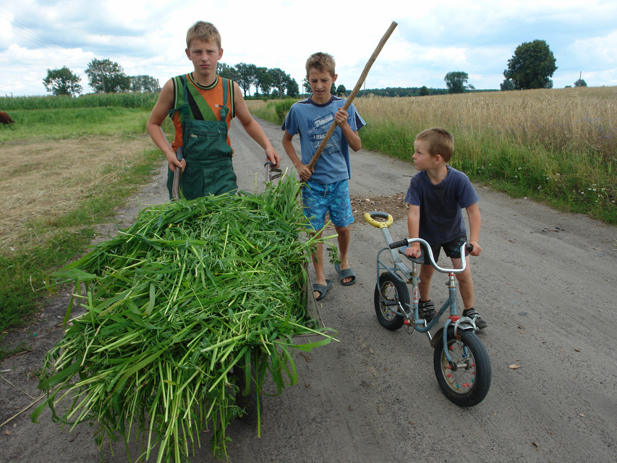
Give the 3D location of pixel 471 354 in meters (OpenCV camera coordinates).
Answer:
(0.93, 0.70, 2.22)

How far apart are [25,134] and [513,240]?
950 inches

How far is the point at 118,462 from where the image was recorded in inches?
78.4

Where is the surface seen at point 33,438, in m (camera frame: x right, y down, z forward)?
(-1.55, 1.17, 2.15)

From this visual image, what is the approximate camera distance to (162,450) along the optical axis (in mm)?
1401

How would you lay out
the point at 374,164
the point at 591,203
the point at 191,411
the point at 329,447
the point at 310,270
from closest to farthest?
the point at 191,411 < the point at 329,447 < the point at 310,270 < the point at 591,203 < the point at 374,164

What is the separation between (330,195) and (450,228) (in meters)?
1.12

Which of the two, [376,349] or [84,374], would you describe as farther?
[376,349]

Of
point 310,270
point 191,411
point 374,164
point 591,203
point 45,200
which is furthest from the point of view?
point 374,164

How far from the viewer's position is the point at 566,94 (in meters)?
25.2

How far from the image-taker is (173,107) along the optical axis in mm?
2868

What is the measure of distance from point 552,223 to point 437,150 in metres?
3.63

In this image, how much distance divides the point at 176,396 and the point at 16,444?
4.56 feet

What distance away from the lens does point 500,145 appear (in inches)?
301

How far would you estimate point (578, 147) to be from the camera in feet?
21.8

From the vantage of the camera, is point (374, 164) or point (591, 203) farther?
point (374, 164)

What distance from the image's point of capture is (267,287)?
6.20ft

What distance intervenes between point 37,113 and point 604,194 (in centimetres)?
3642

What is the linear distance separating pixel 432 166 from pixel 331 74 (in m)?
1.20

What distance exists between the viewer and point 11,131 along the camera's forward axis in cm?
2217

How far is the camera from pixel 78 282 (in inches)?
70.5

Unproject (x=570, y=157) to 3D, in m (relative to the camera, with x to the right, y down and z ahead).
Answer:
(4.35, -1.23, 6.44)

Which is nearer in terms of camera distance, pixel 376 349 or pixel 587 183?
pixel 376 349
